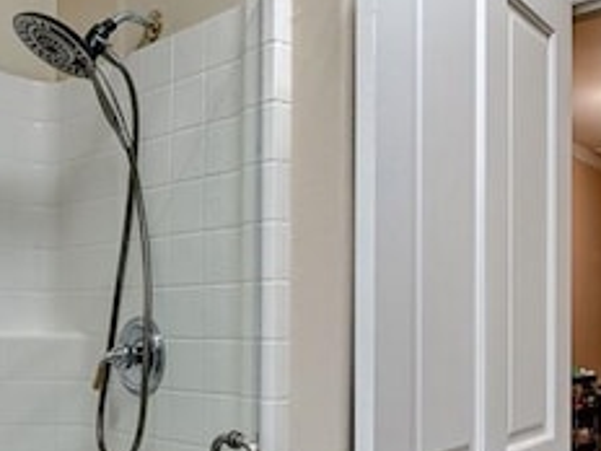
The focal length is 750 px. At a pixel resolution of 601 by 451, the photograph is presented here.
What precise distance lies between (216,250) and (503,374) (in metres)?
0.61

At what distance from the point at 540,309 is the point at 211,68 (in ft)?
2.71

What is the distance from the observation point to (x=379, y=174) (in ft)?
3.62

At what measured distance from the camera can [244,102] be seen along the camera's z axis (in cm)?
145

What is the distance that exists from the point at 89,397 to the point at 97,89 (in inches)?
26.9

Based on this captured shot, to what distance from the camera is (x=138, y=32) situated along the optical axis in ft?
5.47

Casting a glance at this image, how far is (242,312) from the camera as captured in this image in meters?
1.41

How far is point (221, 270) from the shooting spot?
1.47 meters

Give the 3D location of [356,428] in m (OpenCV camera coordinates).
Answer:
(0.08, 0.30, 1.07)

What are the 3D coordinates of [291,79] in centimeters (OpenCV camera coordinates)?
(-1, -25, 138)

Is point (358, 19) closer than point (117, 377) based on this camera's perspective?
Yes

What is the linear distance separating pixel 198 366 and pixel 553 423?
0.78m

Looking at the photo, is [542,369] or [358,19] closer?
[358,19]

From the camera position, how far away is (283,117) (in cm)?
137

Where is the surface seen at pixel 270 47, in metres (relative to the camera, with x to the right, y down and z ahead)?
(-0.05, -0.30, 1.39)

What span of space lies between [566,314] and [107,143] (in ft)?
3.59

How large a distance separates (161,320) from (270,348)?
1.18 feet

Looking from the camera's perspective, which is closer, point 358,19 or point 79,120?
point 358,19

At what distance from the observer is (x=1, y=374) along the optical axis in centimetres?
177

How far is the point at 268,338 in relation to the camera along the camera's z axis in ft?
4.38

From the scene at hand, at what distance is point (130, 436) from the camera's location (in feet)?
5.39
